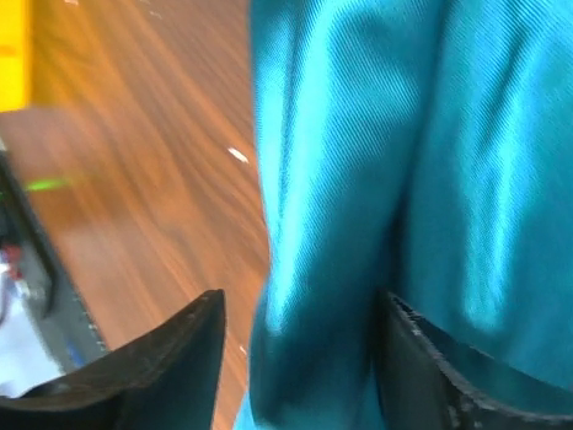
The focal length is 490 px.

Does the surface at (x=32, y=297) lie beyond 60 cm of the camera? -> no
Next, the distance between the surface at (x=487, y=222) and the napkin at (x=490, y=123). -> 2.4 cm
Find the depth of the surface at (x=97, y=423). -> 6.0 cm
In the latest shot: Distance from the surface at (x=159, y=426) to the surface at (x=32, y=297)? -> 40.2 cm
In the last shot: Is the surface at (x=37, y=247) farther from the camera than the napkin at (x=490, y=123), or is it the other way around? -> the surface at (x=37, y=247)
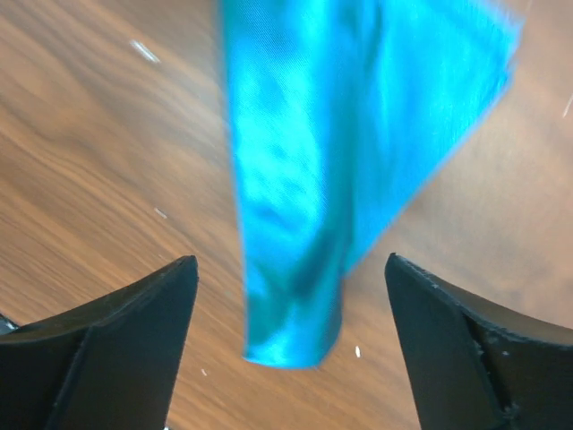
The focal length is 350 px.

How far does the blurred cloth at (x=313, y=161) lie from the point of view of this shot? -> 17.4 cm
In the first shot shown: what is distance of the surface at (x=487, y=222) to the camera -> 11.6 cm
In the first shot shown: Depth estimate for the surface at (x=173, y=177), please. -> 22.9 cm
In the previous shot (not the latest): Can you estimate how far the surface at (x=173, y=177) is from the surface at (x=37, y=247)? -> 23.0 cm
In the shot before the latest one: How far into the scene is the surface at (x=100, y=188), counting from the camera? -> 29.3 cm
